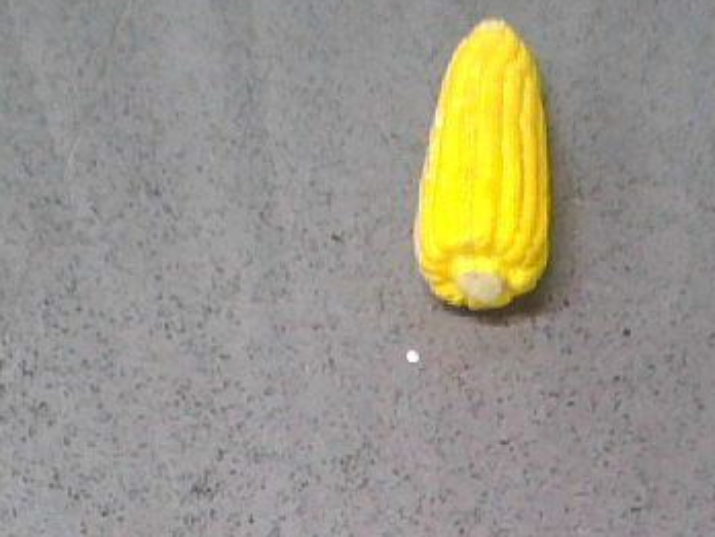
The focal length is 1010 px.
Prompt: The corn at (481, 208) width? Round it.
Response: Just about 0.05 m.

Prompt: depth from camera for the corn at (481, 208)
Round it.
Response: Depth: 0.37 m.

